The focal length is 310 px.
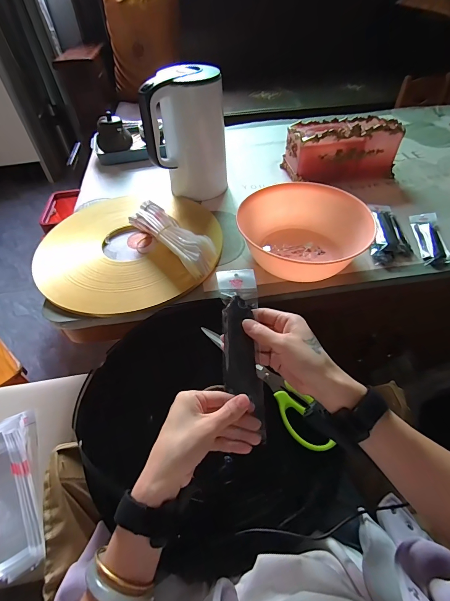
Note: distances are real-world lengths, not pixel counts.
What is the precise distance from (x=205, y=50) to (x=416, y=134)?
147.8 cm

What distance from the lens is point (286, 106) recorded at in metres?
1.656

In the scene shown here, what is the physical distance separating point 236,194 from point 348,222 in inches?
12.00

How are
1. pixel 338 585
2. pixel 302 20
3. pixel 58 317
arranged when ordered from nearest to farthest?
pixel 338 585, pixel 58 317, pixel 302 20

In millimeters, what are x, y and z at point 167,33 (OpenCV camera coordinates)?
(-292, -1357, 1528)

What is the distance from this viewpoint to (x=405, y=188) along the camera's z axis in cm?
78.0

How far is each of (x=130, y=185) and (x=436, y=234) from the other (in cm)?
73.7

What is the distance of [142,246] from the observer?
65.4 centimetres

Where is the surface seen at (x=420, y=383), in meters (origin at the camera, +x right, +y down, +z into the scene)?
(0.473, 0.201, 0.749)

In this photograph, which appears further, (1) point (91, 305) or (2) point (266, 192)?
(2) point (266, 192)

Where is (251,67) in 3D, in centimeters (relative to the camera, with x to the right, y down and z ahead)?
(15.8, -139.2, 181.0)

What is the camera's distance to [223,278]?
39.3 cm

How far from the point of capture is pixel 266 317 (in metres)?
0.376

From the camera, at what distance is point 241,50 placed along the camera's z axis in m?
1.780

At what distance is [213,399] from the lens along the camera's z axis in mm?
336

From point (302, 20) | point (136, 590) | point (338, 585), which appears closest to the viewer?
point (136, 590)

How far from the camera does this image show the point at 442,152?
87.8 cm

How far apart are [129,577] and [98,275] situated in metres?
0.464

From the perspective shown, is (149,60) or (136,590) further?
(149,60)

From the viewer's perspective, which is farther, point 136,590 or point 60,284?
point 60,284

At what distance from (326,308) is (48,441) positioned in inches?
26.78

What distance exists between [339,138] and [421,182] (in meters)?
0.263

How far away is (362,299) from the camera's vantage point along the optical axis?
771 mm
